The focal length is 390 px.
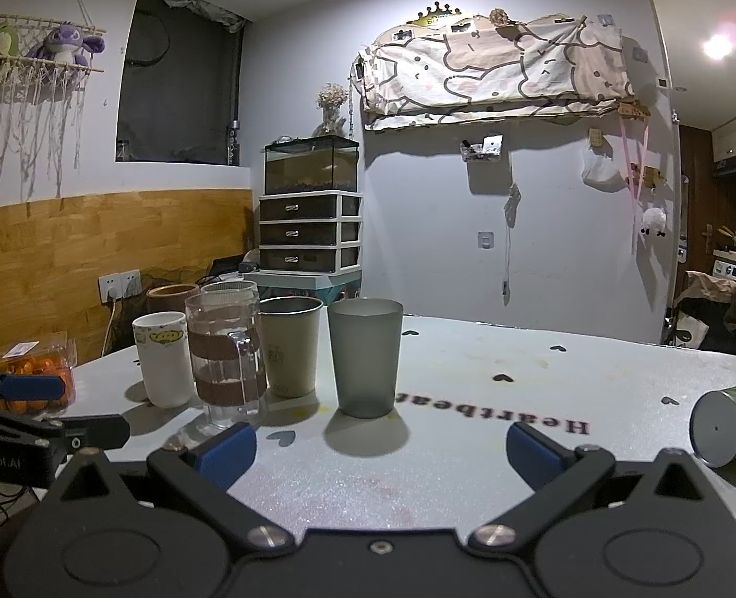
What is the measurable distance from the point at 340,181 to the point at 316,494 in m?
1.174

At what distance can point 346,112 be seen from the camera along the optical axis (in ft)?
4.488

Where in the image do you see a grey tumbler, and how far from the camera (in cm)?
[364, 363], 36.8 cm

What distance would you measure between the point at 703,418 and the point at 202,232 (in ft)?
5.132

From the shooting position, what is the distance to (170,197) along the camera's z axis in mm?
1271

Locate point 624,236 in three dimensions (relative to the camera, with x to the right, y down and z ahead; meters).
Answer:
(0.803, -0.214, 1.026)

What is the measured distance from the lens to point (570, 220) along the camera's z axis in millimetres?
1103

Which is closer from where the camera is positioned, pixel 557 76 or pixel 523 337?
pixel 523 337

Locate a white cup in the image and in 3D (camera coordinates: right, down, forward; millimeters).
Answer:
(164, 357), at (-216, 58, 368)

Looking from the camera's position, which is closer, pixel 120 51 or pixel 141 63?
pixel 120 51

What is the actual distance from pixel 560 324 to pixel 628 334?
0.806 ft

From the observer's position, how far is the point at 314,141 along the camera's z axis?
126.4cm

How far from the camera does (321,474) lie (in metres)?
0.291

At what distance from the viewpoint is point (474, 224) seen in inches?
49.55

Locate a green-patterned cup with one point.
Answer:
(733,422)

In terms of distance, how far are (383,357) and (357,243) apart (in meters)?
1.087

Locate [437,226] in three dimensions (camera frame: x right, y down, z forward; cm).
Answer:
(23.8, -25.3, 131.9)

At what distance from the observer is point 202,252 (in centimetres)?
143.3

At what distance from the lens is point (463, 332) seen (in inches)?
25.99

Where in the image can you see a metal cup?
(291, 351)

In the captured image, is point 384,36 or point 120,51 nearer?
point 120,51
